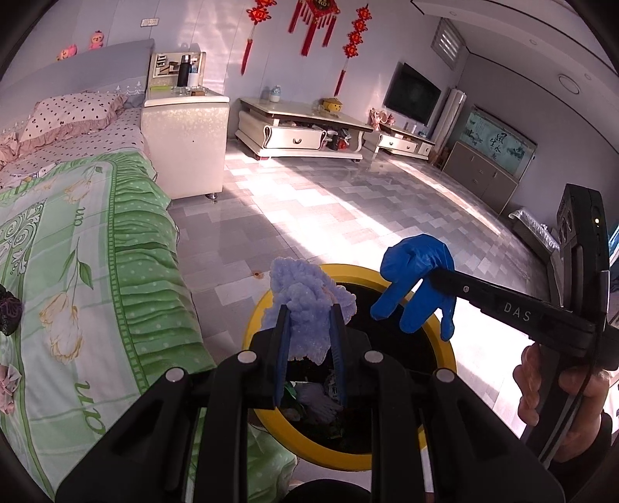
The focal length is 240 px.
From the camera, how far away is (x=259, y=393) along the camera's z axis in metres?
0.065

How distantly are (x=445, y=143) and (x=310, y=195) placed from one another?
4.202m

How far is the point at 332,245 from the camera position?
50.68 inches

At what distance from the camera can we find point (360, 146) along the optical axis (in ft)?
8.150

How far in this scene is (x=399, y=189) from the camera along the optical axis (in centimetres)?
230.8

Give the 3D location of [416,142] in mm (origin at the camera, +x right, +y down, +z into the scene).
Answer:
(1922, -1978, 3677)

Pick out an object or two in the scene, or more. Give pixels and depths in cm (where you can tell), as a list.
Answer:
- fluffy purple wad (305, 298): 12.2 cm
- pink scrap (7, 387)
- yellow-rimmed bin (444, 348): 27.2 cm
- bed (89, 247)

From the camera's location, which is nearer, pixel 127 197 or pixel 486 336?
pixel 127 197

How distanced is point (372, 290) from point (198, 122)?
1.127 m

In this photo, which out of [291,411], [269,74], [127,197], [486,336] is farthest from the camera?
[269,74]

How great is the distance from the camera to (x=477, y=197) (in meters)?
3.622

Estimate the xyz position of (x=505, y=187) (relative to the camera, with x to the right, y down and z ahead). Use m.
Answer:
(3.558, -1.162, 3.142)

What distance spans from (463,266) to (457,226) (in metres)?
0.756

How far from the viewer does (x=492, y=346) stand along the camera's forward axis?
1011mm

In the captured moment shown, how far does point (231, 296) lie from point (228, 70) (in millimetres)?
2091

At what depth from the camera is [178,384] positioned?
0.198ft

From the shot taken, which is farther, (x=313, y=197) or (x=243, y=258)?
(x=313, y=197)

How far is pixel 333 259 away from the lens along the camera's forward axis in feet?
3.962
